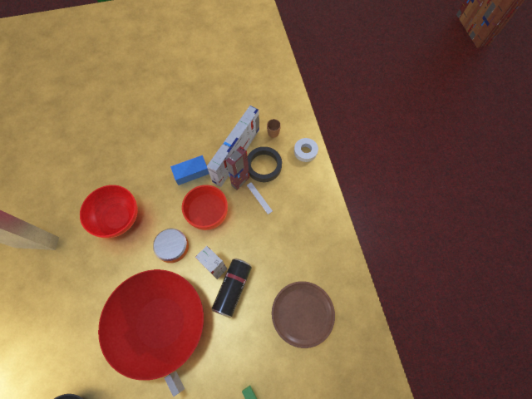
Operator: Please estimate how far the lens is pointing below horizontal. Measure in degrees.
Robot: 68
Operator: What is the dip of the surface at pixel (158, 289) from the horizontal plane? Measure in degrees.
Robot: 34
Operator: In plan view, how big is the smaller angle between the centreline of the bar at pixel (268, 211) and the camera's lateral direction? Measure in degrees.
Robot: 55
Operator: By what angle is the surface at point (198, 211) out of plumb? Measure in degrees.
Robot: 90
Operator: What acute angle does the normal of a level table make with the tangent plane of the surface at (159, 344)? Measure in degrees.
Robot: 88
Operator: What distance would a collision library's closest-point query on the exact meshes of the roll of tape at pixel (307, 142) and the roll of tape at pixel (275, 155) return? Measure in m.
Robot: 0.046
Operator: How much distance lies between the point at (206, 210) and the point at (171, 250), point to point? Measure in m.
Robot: 0.143
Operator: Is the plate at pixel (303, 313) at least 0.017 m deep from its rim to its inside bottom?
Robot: no
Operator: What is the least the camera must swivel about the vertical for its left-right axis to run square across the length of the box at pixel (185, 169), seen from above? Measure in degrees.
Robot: 67
